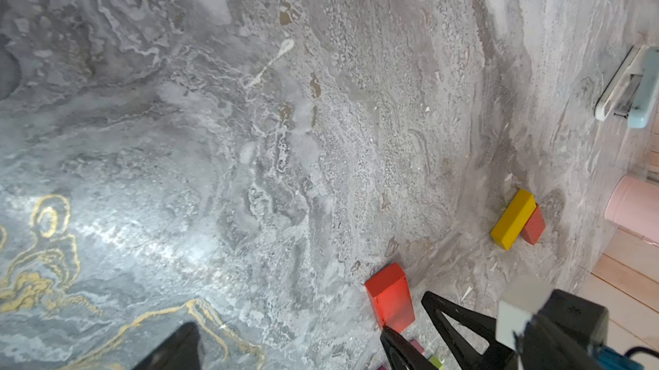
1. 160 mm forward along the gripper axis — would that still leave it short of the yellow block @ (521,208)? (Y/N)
Y.
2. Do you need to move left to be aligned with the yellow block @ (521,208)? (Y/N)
N.
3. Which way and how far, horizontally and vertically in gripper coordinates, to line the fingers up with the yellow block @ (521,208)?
Right 165 mm, then down 118 mm.
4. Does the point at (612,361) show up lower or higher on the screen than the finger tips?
Lower.
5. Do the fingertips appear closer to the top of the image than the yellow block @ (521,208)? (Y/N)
N.
